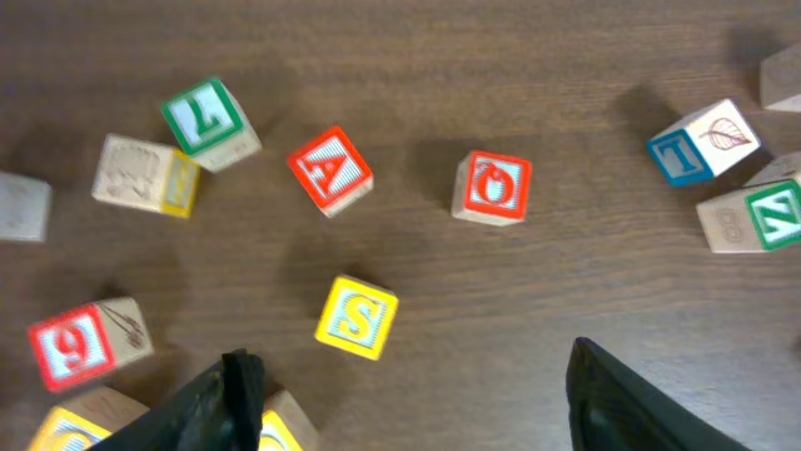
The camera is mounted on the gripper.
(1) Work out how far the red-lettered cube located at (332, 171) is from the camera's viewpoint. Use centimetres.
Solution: 19.4 cm
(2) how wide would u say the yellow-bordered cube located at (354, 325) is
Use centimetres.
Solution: 3.1 cm
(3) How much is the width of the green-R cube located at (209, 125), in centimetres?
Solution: 3.2 cm
